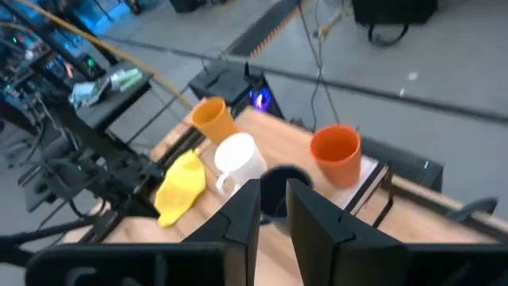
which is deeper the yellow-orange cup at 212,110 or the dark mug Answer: The yellow-orange cup.
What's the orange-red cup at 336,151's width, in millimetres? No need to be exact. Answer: About 74 mm.
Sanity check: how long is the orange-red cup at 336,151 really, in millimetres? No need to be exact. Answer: About 104 mm.
